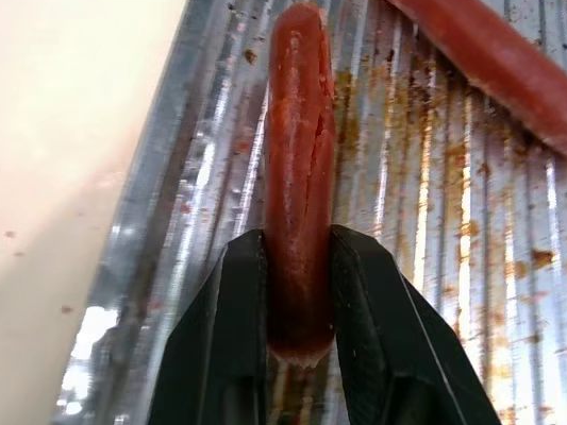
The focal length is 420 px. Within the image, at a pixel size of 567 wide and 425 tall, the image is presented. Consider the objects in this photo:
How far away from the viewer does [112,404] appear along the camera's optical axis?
3.99 inches

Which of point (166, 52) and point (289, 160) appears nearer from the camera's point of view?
point (289, 160)

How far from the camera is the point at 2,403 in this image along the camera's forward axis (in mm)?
105

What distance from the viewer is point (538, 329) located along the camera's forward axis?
0.11 meters

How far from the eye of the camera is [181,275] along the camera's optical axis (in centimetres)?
11.2

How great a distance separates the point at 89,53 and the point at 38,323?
89 mm

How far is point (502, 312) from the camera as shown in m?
0.11

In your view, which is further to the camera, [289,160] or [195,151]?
[195,151]

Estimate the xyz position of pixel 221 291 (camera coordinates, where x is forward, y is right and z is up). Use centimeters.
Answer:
(6.9, -1.0, -1.3)

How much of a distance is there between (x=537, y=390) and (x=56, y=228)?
13.8 centimetres

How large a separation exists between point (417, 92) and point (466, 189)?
3.6cm

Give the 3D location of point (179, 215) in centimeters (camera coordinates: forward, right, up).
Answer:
(11.8, -2.9, -0.1)

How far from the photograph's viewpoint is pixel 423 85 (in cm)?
13.7

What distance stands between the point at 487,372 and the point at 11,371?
12.4 cm

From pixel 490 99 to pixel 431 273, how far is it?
0.206 ft

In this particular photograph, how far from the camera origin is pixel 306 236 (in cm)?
8.8

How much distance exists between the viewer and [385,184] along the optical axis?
126mm

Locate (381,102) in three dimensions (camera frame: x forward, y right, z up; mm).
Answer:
(135, 32, 36)

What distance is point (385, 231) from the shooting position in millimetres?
121

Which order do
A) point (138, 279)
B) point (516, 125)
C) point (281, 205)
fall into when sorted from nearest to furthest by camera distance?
point (281, 205)
point (138, 279)
point (516, 125)

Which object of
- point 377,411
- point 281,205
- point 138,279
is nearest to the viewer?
point 377,411

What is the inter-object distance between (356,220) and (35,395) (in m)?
0.10
